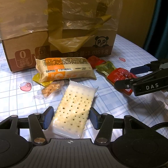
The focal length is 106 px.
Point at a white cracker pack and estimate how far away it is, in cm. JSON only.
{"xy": [74, 110], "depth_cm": 14.3}
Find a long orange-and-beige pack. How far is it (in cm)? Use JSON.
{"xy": [64, 69], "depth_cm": 19.1}
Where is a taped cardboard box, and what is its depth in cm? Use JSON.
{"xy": [58, 31], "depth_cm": 19.4}
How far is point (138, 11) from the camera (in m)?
0.45
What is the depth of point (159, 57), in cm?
51.7
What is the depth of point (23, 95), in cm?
18.5
